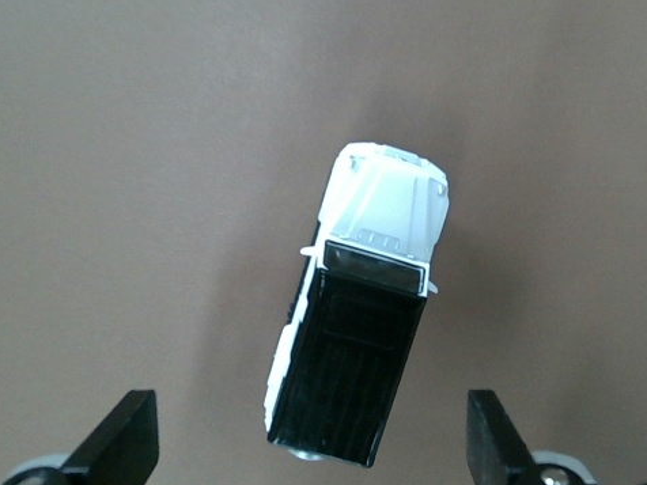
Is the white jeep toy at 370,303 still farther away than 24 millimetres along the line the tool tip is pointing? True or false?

True.

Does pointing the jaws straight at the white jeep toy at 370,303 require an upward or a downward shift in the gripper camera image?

Up.

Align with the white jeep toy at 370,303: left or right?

Right.

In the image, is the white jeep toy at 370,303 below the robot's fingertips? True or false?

False.

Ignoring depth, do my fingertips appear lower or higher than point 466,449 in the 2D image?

Higher.

